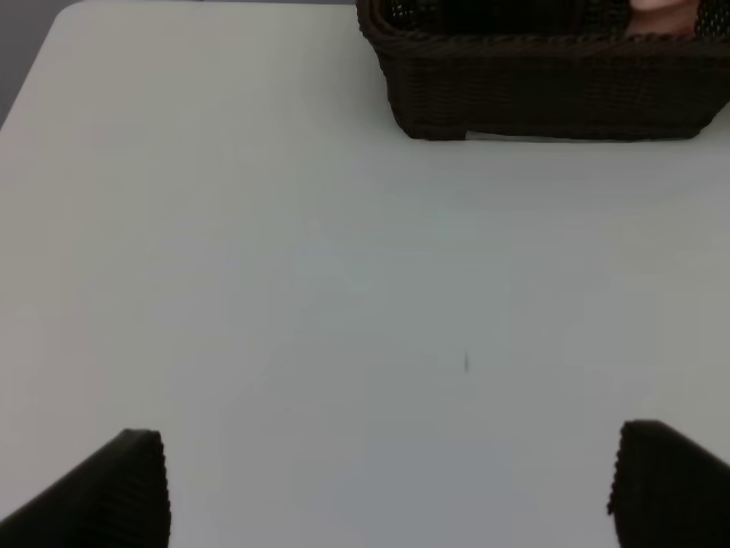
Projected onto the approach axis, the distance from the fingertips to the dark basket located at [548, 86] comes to 38.2 cm.
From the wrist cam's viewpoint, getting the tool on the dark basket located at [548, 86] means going up.
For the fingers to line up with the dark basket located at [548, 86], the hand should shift 11.9 cm to the right.
